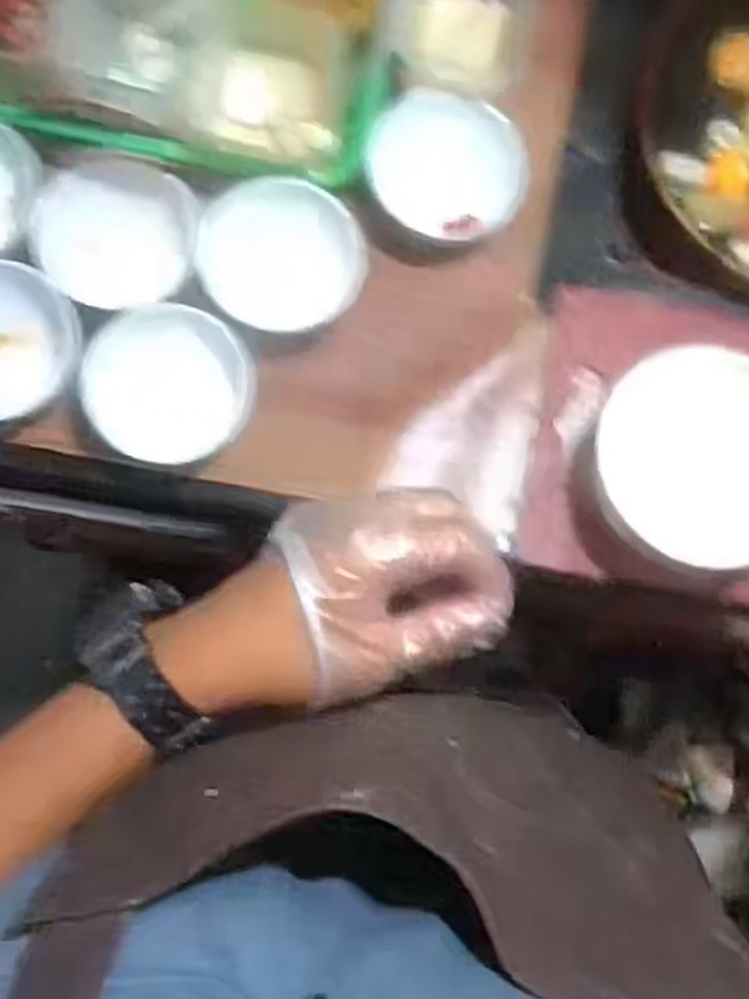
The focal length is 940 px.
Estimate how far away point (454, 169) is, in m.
0.585
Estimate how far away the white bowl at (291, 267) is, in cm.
58.2
